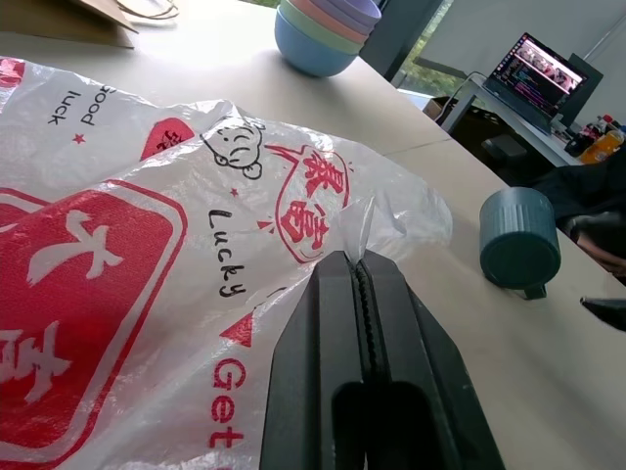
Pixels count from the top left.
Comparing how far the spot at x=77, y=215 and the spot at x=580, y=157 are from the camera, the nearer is the spot at x=77, y=215.
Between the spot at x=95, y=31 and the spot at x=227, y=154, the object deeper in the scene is the spot at x=95, y=31.
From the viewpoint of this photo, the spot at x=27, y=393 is 10 cm away.
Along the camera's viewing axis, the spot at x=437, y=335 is 7 cm out.
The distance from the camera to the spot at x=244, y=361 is 9 cm.
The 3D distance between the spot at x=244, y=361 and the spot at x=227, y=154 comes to 9 cm.
